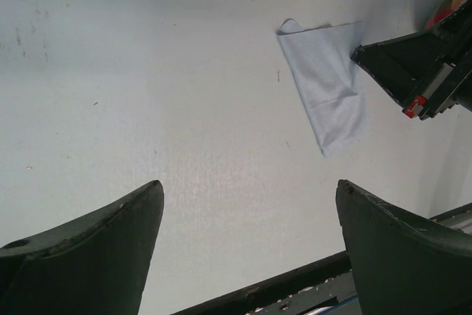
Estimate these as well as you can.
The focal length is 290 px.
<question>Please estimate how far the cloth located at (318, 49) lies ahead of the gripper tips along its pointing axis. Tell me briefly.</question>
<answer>Approx. 175 mm.</answer>
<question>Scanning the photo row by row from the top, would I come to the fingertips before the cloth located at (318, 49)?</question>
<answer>No.</answer>
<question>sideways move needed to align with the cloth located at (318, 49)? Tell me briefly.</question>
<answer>66 mm right.</answer>
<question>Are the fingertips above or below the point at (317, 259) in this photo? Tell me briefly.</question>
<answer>In the photo, the fingertips are above the point at (317, 259).</answer>
